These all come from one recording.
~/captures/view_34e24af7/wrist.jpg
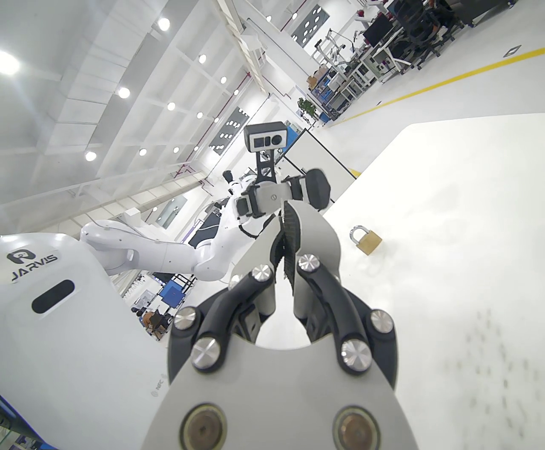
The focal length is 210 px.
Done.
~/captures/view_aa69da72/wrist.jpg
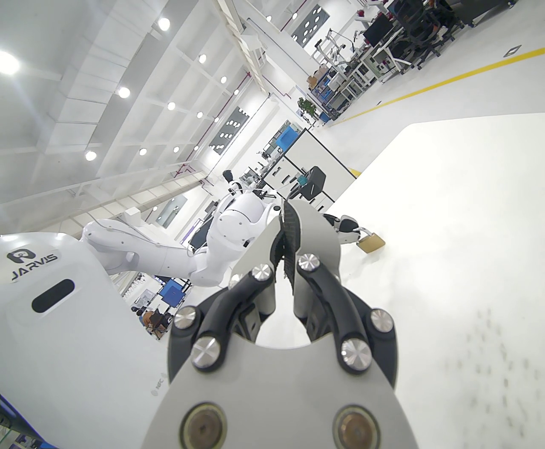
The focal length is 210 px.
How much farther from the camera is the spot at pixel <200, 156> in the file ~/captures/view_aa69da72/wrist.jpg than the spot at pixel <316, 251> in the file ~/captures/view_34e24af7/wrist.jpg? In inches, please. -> 280 inches.
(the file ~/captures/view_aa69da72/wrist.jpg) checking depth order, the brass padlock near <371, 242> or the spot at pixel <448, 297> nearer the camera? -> The spot at pixel <448, 297>.
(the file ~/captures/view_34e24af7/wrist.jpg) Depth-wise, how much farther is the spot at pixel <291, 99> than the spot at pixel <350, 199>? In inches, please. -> 210 inches.
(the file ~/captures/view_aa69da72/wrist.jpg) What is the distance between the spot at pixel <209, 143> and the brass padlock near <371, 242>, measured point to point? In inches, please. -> 297 inches.
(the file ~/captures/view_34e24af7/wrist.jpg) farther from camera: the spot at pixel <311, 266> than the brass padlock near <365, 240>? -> No.
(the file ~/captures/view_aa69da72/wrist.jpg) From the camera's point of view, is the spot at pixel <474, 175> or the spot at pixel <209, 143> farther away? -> The spot at pixel <209, 143>.
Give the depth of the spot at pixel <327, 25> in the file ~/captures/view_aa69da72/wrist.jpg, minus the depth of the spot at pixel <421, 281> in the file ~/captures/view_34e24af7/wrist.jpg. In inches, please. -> 215 inches.
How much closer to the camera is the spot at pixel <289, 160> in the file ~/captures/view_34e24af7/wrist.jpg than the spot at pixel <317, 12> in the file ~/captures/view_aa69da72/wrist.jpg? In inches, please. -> 137 inches.
